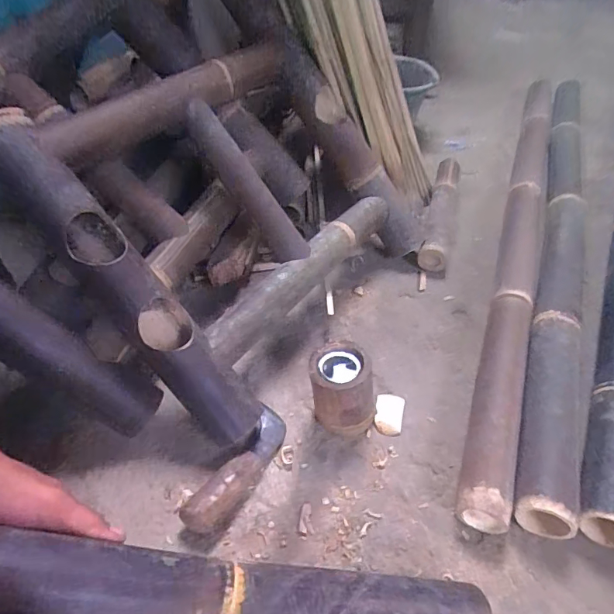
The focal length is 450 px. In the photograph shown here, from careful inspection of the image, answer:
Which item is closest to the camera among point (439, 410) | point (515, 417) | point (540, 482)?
point (540, 482)

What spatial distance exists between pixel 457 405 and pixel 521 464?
139 mm

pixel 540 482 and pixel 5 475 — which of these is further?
pixel 540 482

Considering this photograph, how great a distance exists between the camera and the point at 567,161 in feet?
3.706

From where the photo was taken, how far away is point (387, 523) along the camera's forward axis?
56.9 centimetres

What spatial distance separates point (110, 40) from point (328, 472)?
784mm

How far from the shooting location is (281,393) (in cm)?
71.1

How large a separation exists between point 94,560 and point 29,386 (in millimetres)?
394

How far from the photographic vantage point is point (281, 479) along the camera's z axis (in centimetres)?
61.3

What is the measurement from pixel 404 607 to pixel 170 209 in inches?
23.23

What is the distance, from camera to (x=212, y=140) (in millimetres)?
737

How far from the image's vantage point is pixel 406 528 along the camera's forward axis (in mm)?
566

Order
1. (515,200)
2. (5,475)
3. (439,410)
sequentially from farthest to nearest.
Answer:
(515,200)
(439,410)
(5,475)

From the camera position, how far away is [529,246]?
2.993 feet

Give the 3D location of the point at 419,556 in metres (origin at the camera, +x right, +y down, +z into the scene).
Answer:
(0.137, 0.304, 0.545)

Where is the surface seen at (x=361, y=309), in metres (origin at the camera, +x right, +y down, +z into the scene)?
(0.104, 0.005, 0.847)

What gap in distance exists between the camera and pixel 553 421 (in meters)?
0.595

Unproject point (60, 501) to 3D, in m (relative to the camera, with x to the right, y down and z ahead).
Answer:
(-0.186, 0.147, 0.337)

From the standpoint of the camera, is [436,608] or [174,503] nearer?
[436,608]

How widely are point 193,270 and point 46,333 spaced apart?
12.32 inches

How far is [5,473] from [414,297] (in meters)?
0.704

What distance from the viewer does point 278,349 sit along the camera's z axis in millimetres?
778

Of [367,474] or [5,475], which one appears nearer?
[5,475]
